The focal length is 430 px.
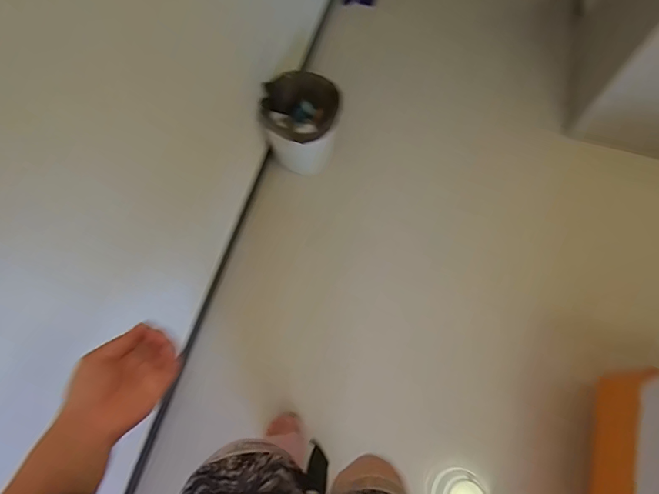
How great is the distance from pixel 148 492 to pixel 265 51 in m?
1.31

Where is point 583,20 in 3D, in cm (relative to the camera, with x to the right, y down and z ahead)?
(100.2, -89.3, 168.5)

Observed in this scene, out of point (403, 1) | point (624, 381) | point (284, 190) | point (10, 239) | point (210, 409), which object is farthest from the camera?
point (403, 1)

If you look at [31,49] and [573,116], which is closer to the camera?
[31,49]

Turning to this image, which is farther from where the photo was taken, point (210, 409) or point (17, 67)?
point (210, 409)

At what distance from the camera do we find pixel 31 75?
362mm

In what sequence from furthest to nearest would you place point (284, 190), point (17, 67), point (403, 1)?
point (403, 1)
point (284, 190)
point (17, 67)

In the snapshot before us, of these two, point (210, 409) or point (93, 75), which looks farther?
point (210, 409)

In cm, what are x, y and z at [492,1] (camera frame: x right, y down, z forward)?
(80.4, -121.4, 211.2)

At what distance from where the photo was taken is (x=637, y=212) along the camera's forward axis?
2054mm

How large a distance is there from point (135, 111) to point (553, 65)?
2.24m

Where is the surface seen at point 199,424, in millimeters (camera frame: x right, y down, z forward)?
(-407, 557, 1344)

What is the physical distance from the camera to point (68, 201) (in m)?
0.49

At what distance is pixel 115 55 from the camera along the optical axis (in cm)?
45.8

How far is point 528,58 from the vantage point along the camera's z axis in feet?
7.11

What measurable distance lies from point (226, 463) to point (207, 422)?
762mm

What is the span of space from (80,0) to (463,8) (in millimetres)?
2188

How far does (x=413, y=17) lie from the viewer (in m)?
2.14

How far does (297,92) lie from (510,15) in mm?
1463

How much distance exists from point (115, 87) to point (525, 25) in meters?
2.28

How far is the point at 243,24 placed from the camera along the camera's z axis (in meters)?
1.07

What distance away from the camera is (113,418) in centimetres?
40.5

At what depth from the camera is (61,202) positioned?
0.48 metres
